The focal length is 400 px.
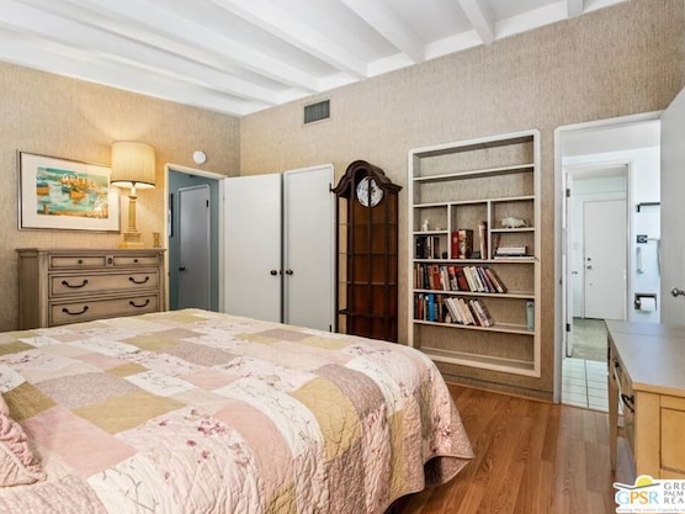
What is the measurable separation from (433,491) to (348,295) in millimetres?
2052

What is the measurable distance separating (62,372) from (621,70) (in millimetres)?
3523

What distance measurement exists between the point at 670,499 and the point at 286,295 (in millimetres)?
3437

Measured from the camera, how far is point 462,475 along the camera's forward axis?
6.50ft

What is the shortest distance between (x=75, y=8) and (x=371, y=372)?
10.3ft

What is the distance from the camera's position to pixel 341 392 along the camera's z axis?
1.25 m

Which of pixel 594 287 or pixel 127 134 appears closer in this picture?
pixel 127 134

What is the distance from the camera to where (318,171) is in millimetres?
3977

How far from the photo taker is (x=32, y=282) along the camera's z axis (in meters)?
2.93

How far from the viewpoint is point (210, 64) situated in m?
3.55

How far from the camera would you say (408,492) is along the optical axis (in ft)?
4.78

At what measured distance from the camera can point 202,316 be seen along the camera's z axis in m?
2.41

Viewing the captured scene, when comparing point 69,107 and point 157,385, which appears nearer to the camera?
point 157,385

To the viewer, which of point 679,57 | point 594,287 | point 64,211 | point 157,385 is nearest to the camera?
point 157,385

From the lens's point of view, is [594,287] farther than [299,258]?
Yes

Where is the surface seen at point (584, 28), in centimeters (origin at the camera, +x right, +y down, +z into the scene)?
(169, -159, 282)

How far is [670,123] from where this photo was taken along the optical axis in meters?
2.29

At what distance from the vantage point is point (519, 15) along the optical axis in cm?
304

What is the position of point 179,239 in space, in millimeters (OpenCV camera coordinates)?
(-2302, -243, 5560)

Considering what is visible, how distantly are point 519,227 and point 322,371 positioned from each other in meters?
2.32

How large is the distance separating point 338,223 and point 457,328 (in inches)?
57.1

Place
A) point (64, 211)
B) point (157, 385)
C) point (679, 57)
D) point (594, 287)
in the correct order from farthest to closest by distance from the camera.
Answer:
point (594, 287)
point (64, 211)
point (679, 57)
point (157, 385)

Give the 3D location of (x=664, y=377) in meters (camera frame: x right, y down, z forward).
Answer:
(0.88, 0.33, 1.11)
